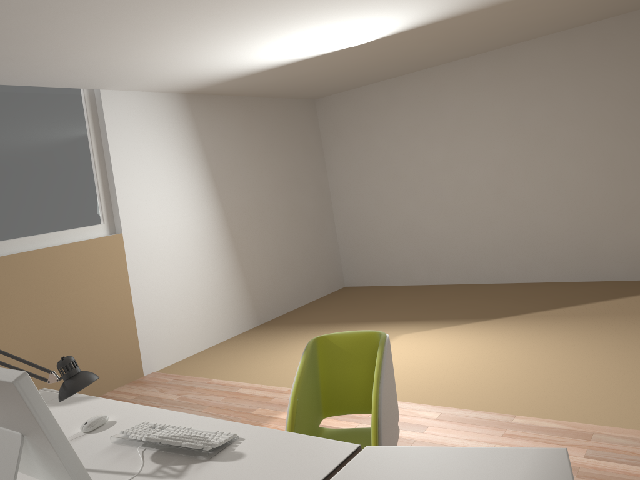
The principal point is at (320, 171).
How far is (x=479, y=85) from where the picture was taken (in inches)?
248

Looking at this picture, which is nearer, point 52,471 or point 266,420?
point 52,471

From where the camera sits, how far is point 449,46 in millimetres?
5598

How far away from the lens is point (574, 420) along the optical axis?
2.93 metres

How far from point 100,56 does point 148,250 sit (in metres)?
1.97

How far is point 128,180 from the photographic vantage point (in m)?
5.10

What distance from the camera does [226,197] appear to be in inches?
239

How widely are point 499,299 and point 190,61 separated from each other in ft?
12.6

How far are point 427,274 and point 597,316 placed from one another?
8.12 feet

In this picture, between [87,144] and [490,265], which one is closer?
[87,144]

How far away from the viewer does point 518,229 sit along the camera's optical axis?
6162 millimetres

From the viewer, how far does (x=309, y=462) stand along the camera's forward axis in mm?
1545

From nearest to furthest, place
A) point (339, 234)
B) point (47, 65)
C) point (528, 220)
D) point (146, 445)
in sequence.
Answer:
point (146, 445) < point (47, 65) < point (528, 220) < point (339, 234)

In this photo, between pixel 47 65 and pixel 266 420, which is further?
pixel 47 65

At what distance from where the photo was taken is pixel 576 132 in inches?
226

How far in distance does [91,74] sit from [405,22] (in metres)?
2.56

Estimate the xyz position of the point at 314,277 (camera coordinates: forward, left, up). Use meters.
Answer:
(7.11, 0.07, -1.37)

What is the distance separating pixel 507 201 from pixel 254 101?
3175 mm

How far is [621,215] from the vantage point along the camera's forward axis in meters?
5.55

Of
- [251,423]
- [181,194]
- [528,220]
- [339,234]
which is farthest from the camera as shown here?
[339,234]

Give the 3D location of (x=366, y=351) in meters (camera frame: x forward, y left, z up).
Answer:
(2.31, -0.20, -0.76)

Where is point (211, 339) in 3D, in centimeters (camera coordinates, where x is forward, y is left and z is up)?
(563, 111, -171)

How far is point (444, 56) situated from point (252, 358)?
3729 mm
